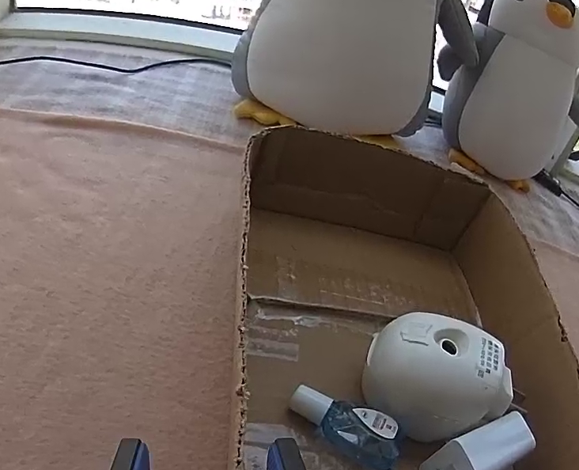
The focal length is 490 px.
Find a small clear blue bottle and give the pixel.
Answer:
[355,426]

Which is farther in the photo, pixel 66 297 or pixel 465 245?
pixel 465 245

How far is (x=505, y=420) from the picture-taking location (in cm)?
19.6

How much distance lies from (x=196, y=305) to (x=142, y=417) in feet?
0.231

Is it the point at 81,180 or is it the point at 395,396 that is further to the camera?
the point at 81,180

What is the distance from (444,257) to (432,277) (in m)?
0.028

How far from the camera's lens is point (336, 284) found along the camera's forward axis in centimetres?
27.9

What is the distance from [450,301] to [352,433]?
0.451 ft

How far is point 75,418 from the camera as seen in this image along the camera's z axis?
0.184m

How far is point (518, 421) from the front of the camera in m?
0.198

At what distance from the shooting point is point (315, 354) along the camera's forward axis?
0.240m

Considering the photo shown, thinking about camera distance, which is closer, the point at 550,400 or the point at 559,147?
the point at 550,400

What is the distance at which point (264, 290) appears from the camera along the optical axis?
0.844 feet

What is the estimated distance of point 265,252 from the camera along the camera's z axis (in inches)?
11.05

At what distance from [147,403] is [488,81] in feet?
1.322

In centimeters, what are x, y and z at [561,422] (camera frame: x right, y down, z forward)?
(14.0, 8.4, 20.3)

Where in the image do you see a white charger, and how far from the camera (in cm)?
[478,458], 17.7 cm

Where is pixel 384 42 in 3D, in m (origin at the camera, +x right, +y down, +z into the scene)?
(0.082, -0.160, 0.377)

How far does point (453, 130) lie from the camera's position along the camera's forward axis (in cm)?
46.5
